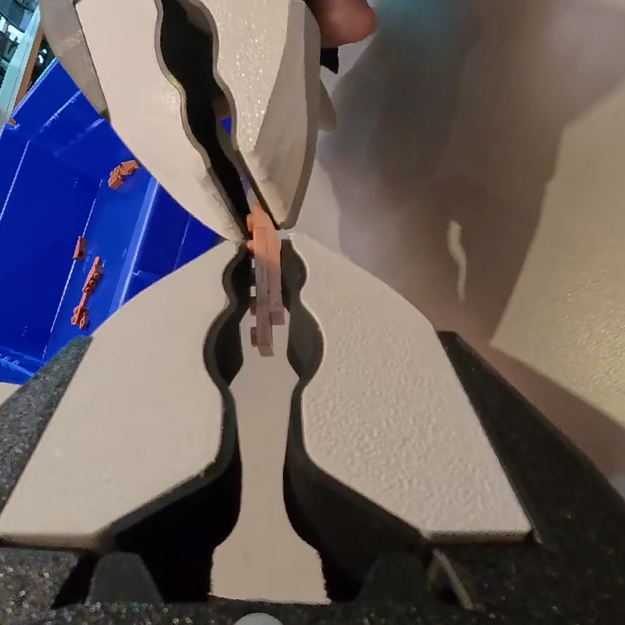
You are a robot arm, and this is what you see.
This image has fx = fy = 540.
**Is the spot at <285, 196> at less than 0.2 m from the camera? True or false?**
true

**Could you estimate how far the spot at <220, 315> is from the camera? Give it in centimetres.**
about 9.9 cm

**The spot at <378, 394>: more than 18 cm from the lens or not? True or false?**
false

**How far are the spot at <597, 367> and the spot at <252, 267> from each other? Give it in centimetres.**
about 9.4 cm

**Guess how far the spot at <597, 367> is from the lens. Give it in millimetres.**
about 149 mm

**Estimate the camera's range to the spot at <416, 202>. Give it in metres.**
about 0.211 m

